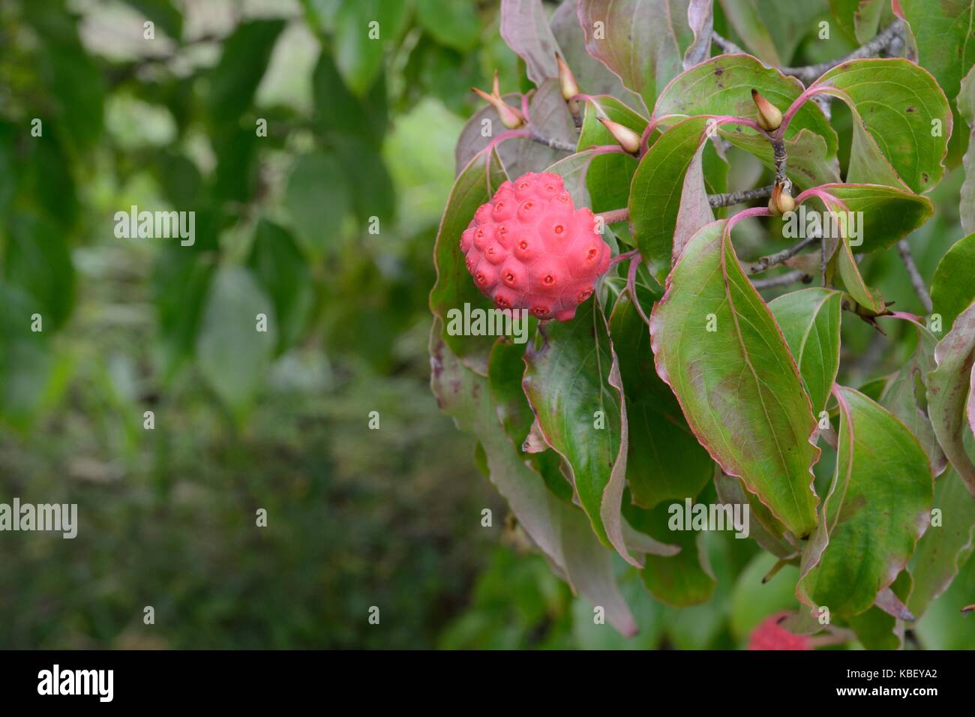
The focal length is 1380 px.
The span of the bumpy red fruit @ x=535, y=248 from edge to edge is 2.1 centimeters.
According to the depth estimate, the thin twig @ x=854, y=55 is 26.3 centimeters from the camera.
